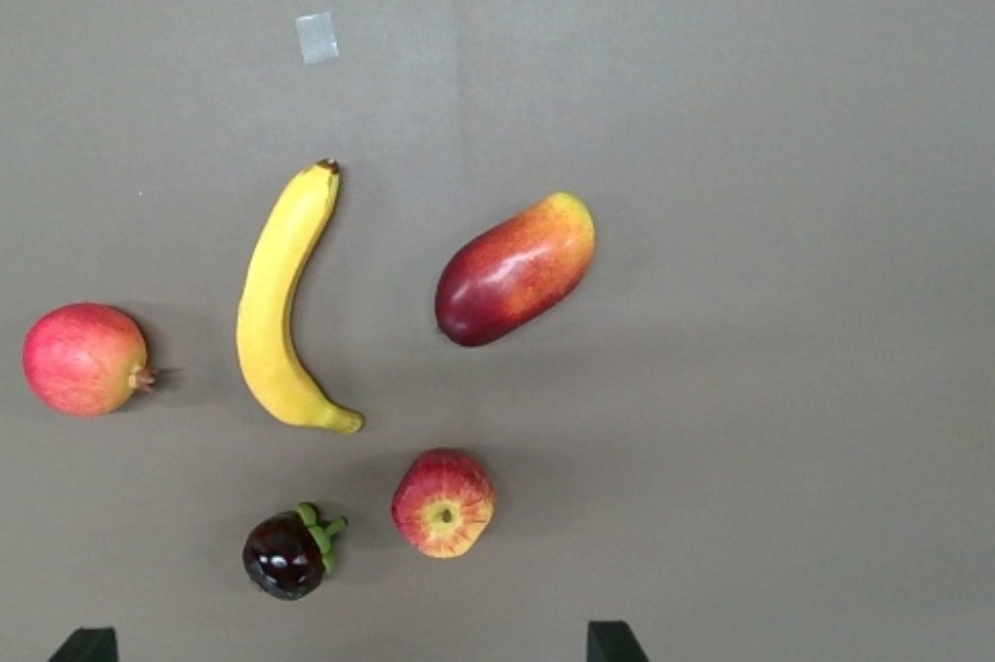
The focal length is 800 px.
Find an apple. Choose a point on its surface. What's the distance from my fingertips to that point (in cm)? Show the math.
Where the fingertips would meet: at (358, 643), depth ≈ 16.4 cm
Apple: at (444, 503), depth ≈ 53.2 cm
Forward = object depth - fingertip depth = 53.2 - 16.4 = 36.8 cm
Right of the fingertips ≈ 3.4 cm
Down from the fingertips ≈ 4.5 cm
Total distance = √(forward² + right² + down²) = √(36.8² + 3.4² + 4.5²) = 37.2 cm
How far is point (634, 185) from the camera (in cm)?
54.3
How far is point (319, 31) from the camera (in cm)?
53.3
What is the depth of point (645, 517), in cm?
59.1
